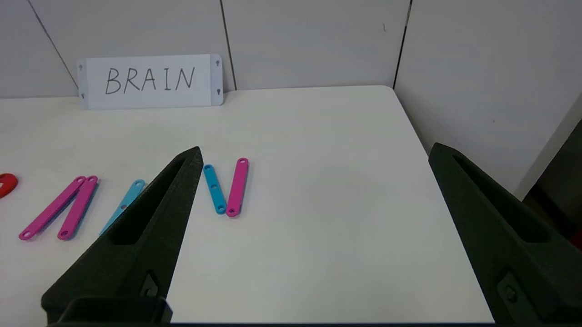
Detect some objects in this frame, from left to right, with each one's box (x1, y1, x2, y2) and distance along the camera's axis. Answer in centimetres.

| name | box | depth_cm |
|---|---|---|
| pink plastic strip | [19, 176, 86, 240] | 45.1 |
| pink plastic strip | [57, 176, 98, 240] | 47.3 |
| white sign | [77, 54, 223, 109] | 68.0 |
| blue plastic strip | [100, 179, 146, 236] | 49.0 |
| blue plastic strip | [203, 164, 226, 214] | 46.5 |
| pink plastic strip | [226, 158, 249, 218] | 45.1 |

